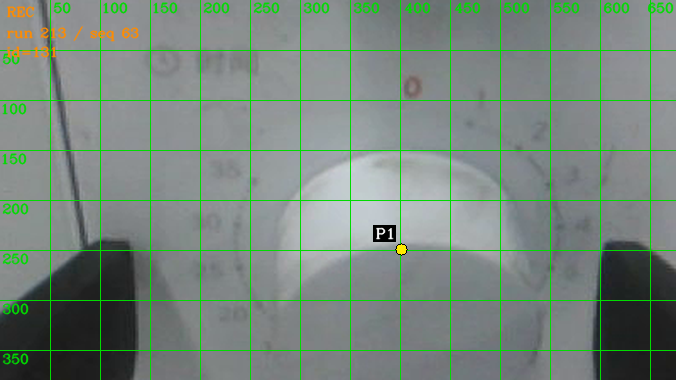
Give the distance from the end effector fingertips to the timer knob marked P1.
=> 1.8 centimetres
